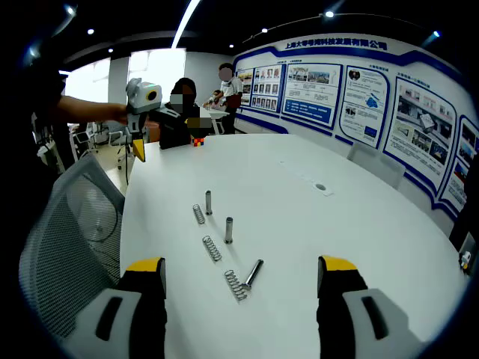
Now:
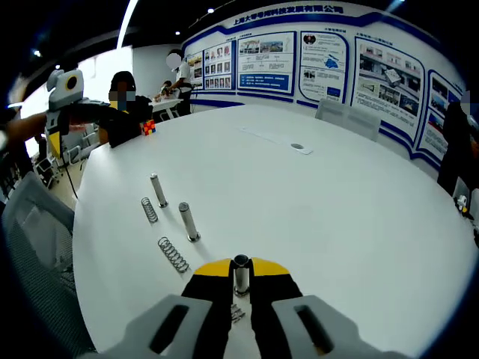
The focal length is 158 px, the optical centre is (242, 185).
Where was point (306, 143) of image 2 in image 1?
[329, 184]
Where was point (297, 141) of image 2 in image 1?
[322, 182]
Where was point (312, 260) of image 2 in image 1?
[304, 274]
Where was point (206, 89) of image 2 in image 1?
[252, 106]
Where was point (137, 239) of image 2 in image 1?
[185, 232]
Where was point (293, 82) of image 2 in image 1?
[334, 116]
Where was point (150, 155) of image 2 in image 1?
[199, 167]
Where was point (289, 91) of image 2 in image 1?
[329, 125]
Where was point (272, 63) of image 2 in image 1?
[317, 93]
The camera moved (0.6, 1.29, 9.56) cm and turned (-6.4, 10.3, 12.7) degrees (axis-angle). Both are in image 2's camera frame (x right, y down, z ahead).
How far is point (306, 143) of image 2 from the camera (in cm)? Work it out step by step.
Match in image 1: (329, 184)
Lens distortion: too large to triangulate
Depth: about 46.9 cm
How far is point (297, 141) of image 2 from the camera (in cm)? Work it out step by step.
Match in image 1: (322, 182)
Lens distortion: too large to triangulate
Depth: about 47.7 cm
